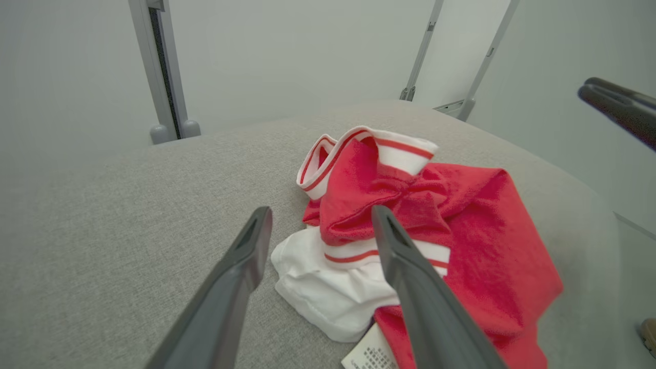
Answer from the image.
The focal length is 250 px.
Q1. I'd like to know how much farther pixel column 472, row 97 is than pixel column 556, row 120 from where the camera is. I need it in m. Format: JSON
A1. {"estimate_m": 0.219}

Q2. I want to know how far the garment at column 460, row 230 is from the camera. I need it in m. Format: JSON
A2. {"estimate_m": 0.178}

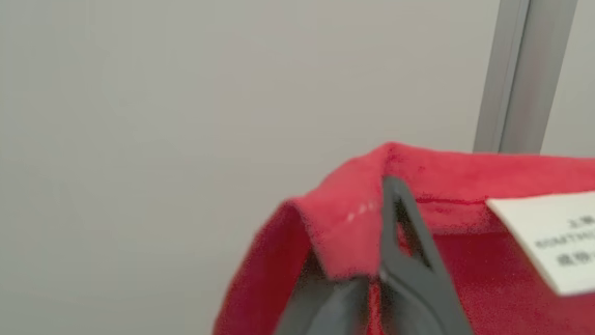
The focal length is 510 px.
Q3. I want to know how far pixel column 35, row 243 is from the camera. I need it in m. Format: JSON
A3. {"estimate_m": 0.400}

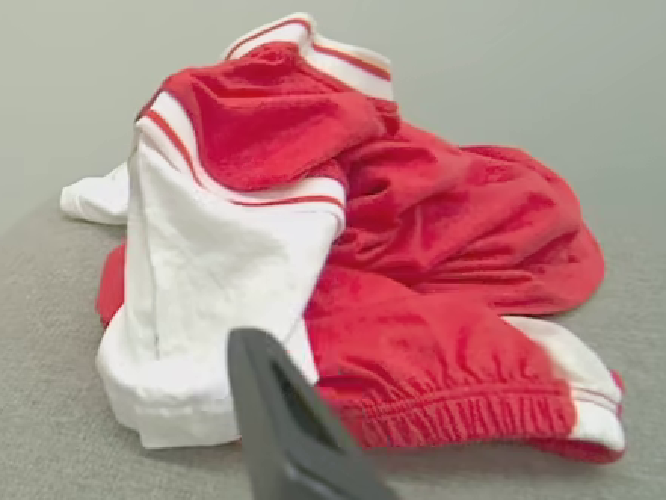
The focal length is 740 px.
Q4. I want to know how far pixel column 407, row 328 is from the camera. I need it in m. Format: JSON
A4. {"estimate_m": 0.265}

